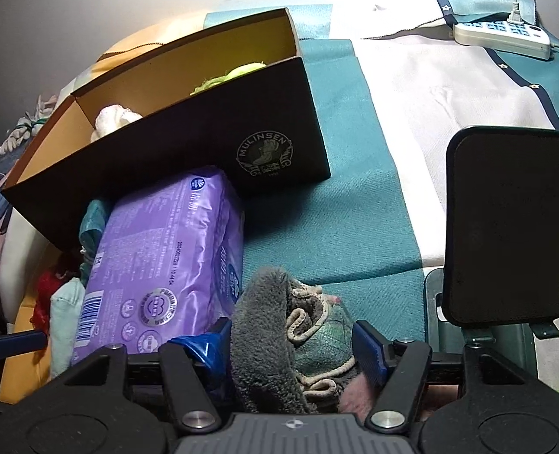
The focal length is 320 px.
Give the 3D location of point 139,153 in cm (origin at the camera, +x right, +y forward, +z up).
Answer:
(-10.3, 21.8, 5.5)

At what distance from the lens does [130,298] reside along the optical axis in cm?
16.5

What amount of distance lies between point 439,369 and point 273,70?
0.19 m

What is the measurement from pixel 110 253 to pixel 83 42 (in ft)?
2.19

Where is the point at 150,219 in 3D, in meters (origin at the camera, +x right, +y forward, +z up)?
(-0.085, 0.202, 0.006)

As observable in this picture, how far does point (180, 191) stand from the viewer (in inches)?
8.36

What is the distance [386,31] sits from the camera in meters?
0.45

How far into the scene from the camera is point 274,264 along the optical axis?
232mm

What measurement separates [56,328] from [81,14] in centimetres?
69.6

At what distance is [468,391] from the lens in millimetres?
57

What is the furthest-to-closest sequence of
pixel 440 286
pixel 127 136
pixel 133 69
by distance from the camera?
pixel 133 69 → pixel 127 136 → pixel 440 286

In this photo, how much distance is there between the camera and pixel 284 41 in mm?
355

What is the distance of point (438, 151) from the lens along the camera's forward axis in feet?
0.84

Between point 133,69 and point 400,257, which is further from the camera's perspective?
point 133,69

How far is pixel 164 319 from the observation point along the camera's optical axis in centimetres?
15.2

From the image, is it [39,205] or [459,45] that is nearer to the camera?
[39,205]

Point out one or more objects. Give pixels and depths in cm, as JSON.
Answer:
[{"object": "power strip", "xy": [504, 36], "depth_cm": 34.0}, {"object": "stand", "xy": [517, 227], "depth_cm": 10.0}, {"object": "purple soft pack", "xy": [166, 261], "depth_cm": 17.6}, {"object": "dark box", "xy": [166, 149], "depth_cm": 22.1}]

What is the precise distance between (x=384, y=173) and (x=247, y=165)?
10.9cm
